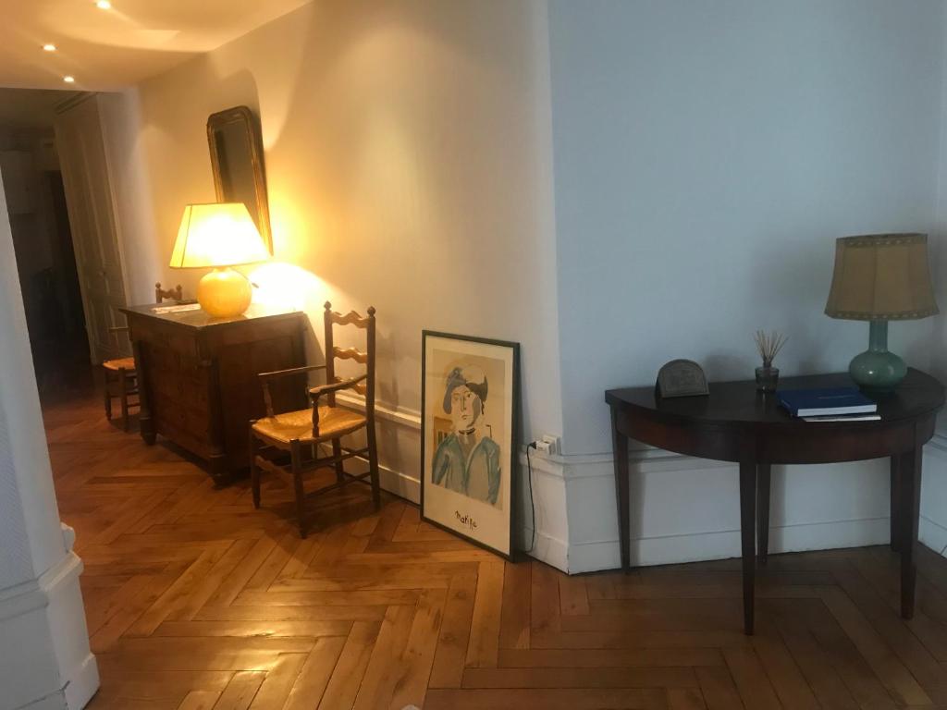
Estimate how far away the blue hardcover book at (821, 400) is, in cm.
213.4
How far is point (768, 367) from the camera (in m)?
2.396
